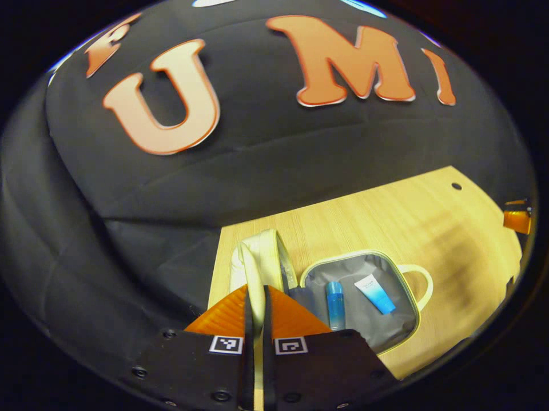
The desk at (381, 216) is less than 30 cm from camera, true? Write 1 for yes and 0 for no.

0

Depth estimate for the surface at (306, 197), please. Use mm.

The camera is 632 mm from the surface at (306, 197).

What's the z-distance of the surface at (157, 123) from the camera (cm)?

That's 34.8 cm.

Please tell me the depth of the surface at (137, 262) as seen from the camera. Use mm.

Looks like 606 mm.

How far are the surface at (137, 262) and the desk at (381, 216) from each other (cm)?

Straight line: 102.1 cm.

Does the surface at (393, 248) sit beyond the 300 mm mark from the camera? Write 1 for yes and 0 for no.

1

